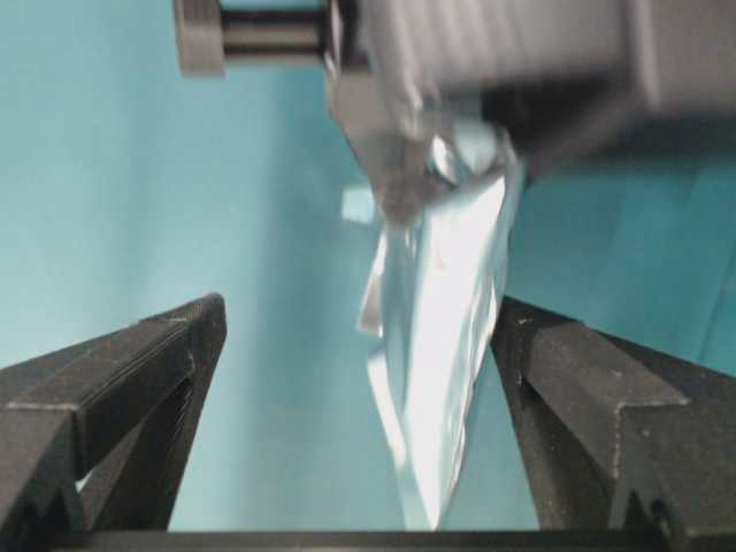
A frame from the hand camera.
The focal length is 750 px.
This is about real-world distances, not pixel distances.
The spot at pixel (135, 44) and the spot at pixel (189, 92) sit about 24 millimetres from each other.
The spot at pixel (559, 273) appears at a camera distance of 309 millimetres.
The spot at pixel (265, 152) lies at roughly 283 millimetres from the camera.
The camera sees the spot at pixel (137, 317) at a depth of 305 millimetres.
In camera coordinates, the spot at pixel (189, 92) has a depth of 273 millimetres.
